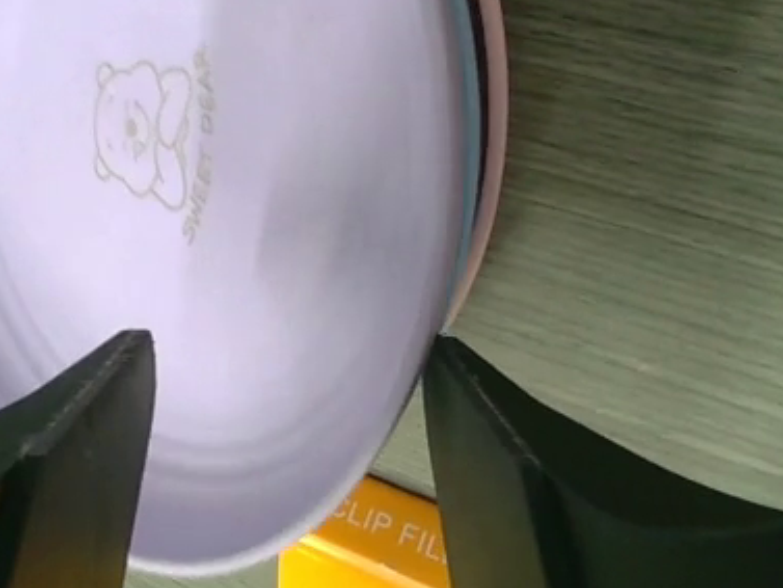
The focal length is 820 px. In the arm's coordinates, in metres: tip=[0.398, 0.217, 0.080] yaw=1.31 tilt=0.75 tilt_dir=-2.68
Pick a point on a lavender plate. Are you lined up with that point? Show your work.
Lavender plate: pixel (165, 59)
Going straight down, the gripper lands at: (356, 295)
Offset right in the image ≈ -0.059 m
Offset up in the image ≈ 0.044 m
Image right, in the arm's axes = (cos(yaw), sin(yaw)) = (cos(1.31), sin(1.31)) = (0.258, 0.966)
Image up, in the arm's axes = (-sin(yaw), cos(yaw)) = (-0.966, 0.258)
Move = offset right × image right + offset up × image up = -0.059 × (0.258, 0.966) + 0.044 × (-0.966, 0.258) = (-0.058, -0.046) m
Target = tip + move = (0.398, 0.217) + (-0.058, -0.046) = (0.340, 0.171) m
Length of the move = √((-0.058)² + (-0.046)²) = 0.074 m
Lined up (within 0.02 m)? 0.074 ≥ 0.02, so no
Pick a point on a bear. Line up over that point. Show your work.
Bear: pixel (142, 102)
Going straight down, the gripper lands at: (356, 295)
Offset right in the image ≈ -0.068 m
Offset up in the image ≈ 0.033 m
Image right, in the arm's axes = (cos(yaw), sin(yaw)) = (cos(1.31), sin(1.31)) = (0.258, 0.966)
Image up, in the arm's axes = (-sin(yaw), cos(yaw)) = (-0.966, 0.258)
Move = offset right × image right + offset up × image up = -0.068 × (0.258, 0.966) + 0.033 × (-0.966, 0.258) = (-0.049, -0.057) m
Target = tip + move = (0.398, 0.217) + (-0.049, -0.057) = (0.349, 0.160) m
Length of the move = √((-0.049)² + (-0.057)²) = 0.075 m
Lined up to begin with (within 0.02 m)? 0.075 ≥ 0.02, so no
